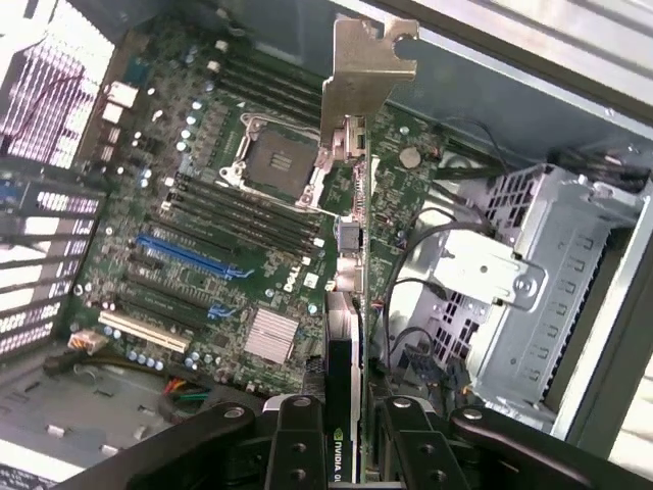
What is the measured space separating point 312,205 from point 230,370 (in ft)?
0.591

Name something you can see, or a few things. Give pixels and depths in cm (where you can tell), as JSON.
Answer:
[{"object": "CPU socket", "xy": [277, 153], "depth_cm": 38.5}, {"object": "gpu", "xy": [350, 255]}, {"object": "grey drive cage", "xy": [530, 265], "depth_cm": 31.8}, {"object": "motherboard", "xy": [204, 235], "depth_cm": 38.7}, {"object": "small silver heatsink", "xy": [270, 335], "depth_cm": 38.6}]

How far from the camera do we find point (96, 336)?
0.383 meters

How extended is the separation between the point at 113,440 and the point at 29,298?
140 millimetres

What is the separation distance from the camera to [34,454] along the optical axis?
24.8 cm

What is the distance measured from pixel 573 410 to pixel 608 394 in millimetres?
24

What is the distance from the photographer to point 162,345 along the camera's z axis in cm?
39.0

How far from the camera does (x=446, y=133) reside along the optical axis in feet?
1.280

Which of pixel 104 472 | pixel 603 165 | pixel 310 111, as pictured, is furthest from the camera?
pixel 310 111

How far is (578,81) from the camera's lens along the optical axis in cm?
24.4

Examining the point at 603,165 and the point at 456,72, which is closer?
the point at 456,72

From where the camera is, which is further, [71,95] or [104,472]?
[71,95]

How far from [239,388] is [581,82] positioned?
37.2 centimetres

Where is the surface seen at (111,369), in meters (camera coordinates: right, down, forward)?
(-0.202, 0.113, 0.376)

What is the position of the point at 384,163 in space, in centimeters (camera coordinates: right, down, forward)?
(5.7, -8.4, 39.1)

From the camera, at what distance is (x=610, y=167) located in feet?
0.951

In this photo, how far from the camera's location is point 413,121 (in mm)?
391

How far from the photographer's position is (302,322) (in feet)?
1.294
